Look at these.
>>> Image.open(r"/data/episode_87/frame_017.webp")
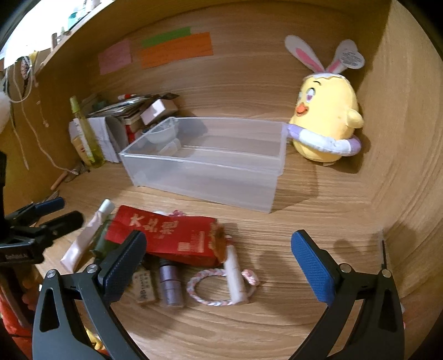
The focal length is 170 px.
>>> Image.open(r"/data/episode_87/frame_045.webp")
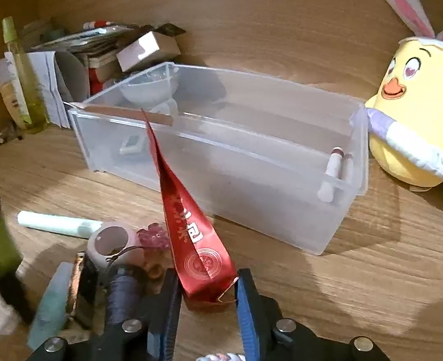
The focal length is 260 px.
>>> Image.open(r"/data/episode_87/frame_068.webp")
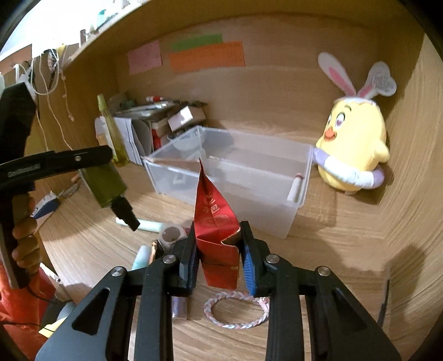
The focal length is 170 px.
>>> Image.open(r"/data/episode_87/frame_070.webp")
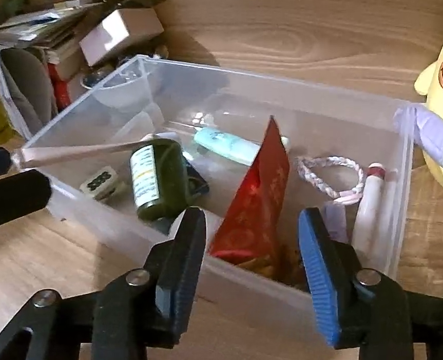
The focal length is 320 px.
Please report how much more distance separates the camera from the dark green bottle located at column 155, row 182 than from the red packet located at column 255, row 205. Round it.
3 cm.

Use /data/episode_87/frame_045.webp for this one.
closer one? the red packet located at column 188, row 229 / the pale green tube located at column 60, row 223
The red packet.

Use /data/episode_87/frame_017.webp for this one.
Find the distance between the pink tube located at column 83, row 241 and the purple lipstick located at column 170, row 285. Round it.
16 cm.

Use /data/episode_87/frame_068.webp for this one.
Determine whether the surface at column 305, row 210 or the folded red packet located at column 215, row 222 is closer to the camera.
The folded red packet located at column 215, row 222.

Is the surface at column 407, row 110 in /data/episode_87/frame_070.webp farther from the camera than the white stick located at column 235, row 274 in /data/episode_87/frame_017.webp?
Yes.

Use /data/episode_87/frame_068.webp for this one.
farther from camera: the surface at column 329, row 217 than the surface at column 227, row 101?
No.

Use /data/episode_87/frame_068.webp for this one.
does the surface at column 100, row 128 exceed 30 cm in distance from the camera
Yes.

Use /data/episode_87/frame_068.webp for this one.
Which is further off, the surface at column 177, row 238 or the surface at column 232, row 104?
The surface at column 232, row 104.

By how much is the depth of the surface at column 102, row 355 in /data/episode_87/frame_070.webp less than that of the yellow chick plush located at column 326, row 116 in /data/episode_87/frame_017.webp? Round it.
16 cm.

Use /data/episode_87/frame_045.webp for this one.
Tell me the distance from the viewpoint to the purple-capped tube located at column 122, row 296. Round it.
13 cm.

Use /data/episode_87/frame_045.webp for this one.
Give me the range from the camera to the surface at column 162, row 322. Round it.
7 cm.

